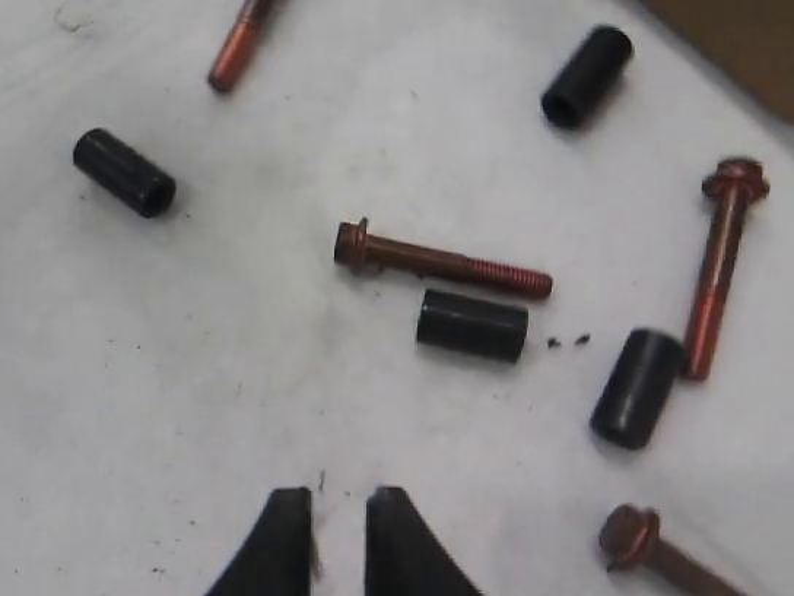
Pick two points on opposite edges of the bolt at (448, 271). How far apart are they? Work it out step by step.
True size ≈ 7.3 cm
Edges: (336, 238), (542, 300)
Size in pixels = sqrt((542 - 336)^2 + (300 - 238)^2) = 215 px
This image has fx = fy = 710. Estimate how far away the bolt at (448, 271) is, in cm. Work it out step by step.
Distance = focal length * true size / size in pixels = 710 * 7.3 / 215 = 24.1 cm
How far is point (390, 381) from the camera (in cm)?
23.5
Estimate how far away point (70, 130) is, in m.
0.262
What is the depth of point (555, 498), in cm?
22.6
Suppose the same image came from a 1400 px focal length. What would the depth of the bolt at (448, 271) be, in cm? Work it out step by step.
Distance = focal length * true size / size in pixels = 1400 * 7.3 / 215 = 47.5 cm
